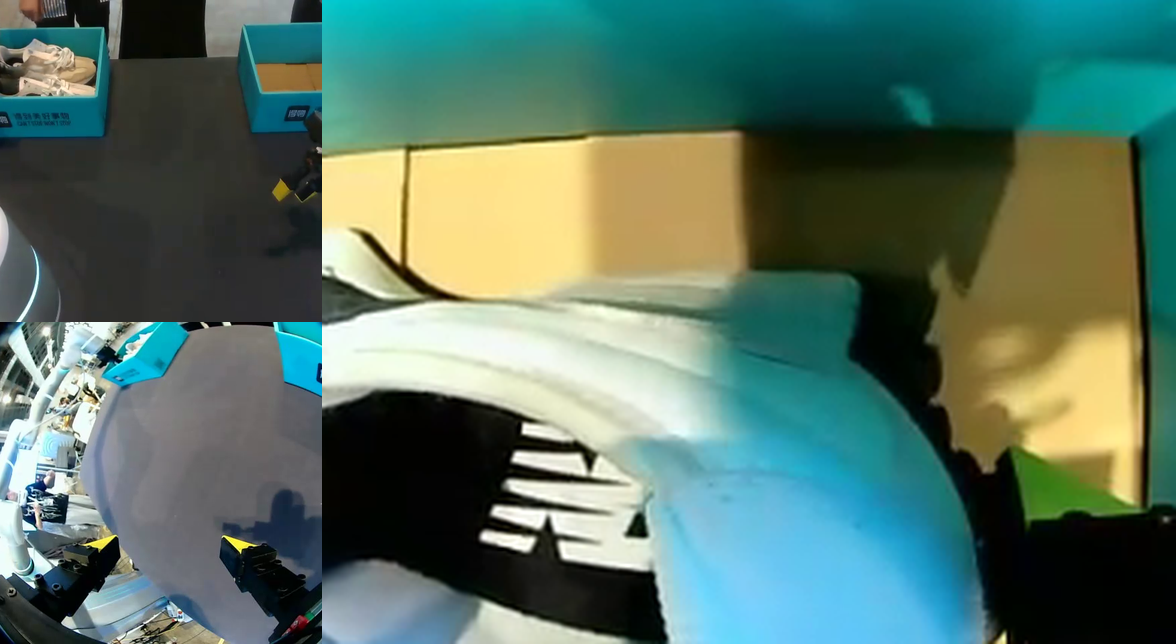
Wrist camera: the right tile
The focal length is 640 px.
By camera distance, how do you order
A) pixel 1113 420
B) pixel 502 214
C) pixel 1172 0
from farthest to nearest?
pixel 502 214
pixel 1113 420
pixel 1172 0

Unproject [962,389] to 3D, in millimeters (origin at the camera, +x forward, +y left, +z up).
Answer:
(151, -51, -18)

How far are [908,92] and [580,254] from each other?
0.310ft

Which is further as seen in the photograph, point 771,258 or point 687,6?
point 771,258

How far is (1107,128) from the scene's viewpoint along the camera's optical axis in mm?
134

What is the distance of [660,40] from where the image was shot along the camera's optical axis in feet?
0.33

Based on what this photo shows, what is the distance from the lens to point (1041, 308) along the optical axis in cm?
14.6

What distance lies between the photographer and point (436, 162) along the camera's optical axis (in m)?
0.18

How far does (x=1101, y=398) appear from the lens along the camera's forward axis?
0.474 ft

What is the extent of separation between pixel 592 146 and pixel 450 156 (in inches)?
1.97

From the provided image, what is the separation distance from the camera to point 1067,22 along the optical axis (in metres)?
0.08

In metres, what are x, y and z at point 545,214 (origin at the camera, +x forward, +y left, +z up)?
(0.169, 0.057, 0.026)

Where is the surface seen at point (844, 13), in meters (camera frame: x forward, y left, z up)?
(0.087, -0.013, 0.045)

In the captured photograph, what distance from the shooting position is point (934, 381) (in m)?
0.15

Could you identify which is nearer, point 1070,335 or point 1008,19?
point 1008,19

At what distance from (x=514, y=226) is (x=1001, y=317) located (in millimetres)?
132

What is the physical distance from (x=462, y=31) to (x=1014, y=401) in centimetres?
14.5

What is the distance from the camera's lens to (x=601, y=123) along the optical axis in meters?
0.15

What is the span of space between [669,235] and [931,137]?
71mm

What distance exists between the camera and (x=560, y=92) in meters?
0.13

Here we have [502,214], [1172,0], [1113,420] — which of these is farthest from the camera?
[502,214]

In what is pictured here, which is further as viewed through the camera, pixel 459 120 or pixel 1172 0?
pixel 459 120

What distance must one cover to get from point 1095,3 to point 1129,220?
84mm
